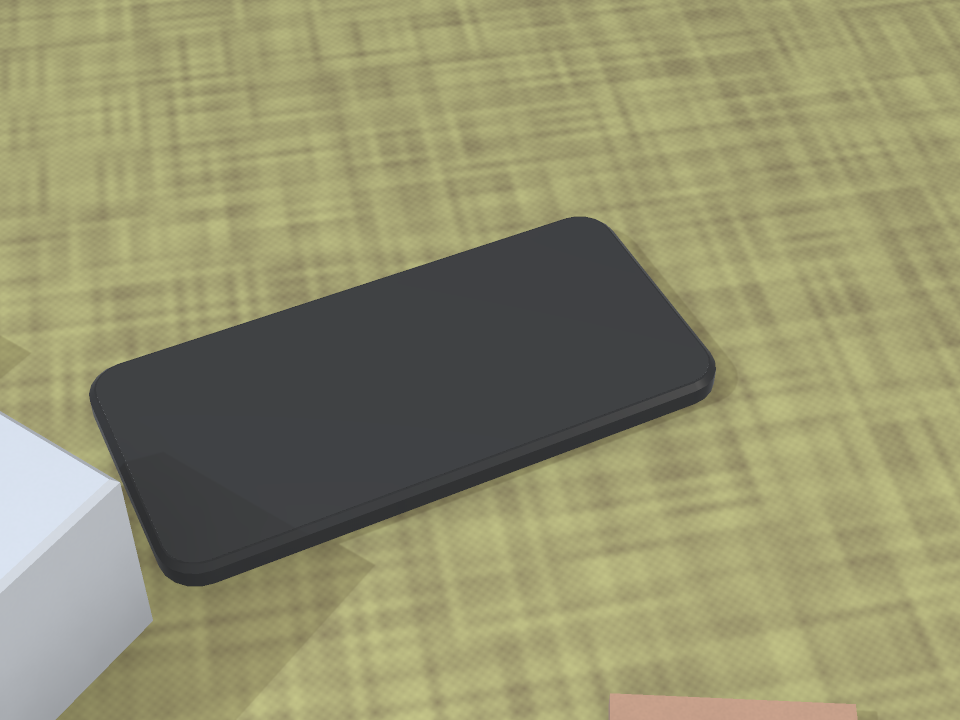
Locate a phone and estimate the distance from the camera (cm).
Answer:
(391, 396), 42.0 cm

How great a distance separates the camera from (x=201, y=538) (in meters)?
0.389

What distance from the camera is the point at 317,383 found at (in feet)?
1.389

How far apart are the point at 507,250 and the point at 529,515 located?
0.283 ft

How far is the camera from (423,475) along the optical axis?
1.321 feet

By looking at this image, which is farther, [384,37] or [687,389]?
[384,37]

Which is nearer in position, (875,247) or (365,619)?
(365,619)

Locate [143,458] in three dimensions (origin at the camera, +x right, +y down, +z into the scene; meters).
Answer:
(-0.082, 0.024, 0.406)

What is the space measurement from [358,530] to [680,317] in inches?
4.15

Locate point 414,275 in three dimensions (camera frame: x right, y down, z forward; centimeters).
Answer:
(-1.8, -2.3, 45.1)

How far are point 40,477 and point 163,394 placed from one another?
79mm

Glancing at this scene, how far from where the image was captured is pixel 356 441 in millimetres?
410

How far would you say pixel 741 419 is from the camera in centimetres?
42.7

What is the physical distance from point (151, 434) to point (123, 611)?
5.7 centimetres

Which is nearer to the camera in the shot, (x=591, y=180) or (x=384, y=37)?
(x=591, y=180)

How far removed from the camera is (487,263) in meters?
0.454

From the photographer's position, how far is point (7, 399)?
430 millimetres

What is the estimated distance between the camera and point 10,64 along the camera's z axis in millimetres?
528
